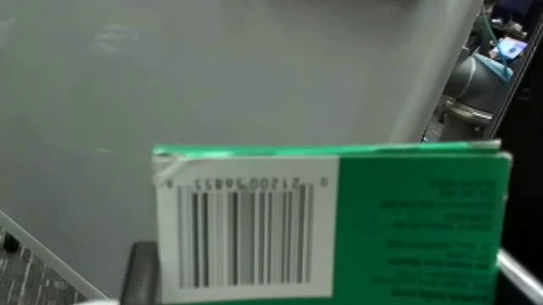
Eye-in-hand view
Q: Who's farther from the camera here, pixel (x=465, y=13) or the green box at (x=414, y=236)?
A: Pixel (x=465, y=13) is the farther one.
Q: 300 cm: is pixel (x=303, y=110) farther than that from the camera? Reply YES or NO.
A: NO.
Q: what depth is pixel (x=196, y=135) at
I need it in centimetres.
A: I'd estimate 131.2 cm.
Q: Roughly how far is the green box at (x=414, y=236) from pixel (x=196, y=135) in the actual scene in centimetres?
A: Straight line: 117.8 cm.
